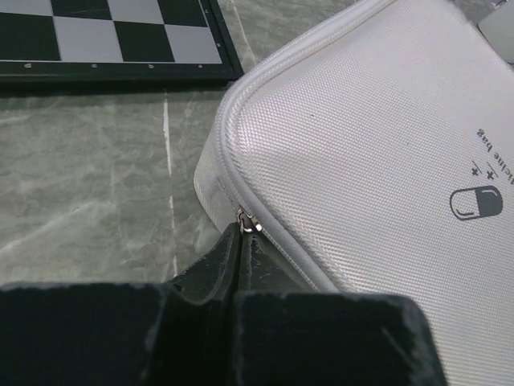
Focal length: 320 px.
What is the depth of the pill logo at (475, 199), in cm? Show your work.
True size: about 1.6 cm
Edge pixels: (474, 187), (478, 218)
Apparent size = sqrt((478 - 474)^2 + (218 - 187)^2) = 31 px
Distance from the camera = focal length * true size / apparent size = 320 * 1.6 / 31 = 16.5 cm
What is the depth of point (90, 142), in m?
0.200
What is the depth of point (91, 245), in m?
0.179
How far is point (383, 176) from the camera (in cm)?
14.8
